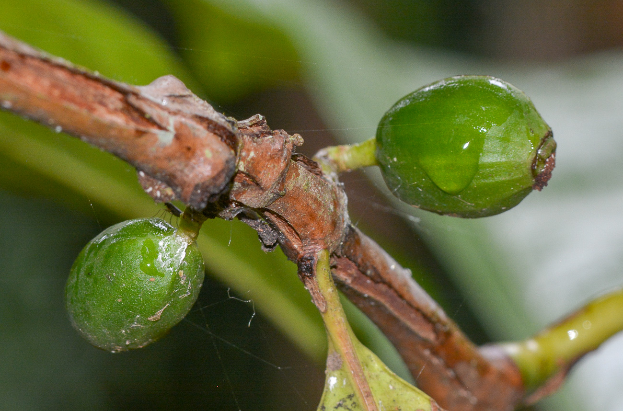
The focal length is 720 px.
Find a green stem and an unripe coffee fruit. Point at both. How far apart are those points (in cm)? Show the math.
Green stem: pixel (347, 157), depth ≈ 6.5 cm
Unripe coffee fruit: pixel (465, 147), depth ≈ 5.8 cm
Gap in the image plane ≈ 0.9 cm
Depth gap = 6.5 − 5.8 = 0.7 cm
Straight-line distance = √(gap in the image plane² + depth gap²) = √(0.9² + 0.7²) = 1.1 cm
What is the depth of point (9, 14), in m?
0.077
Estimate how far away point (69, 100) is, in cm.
4.1
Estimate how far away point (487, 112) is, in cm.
5.7
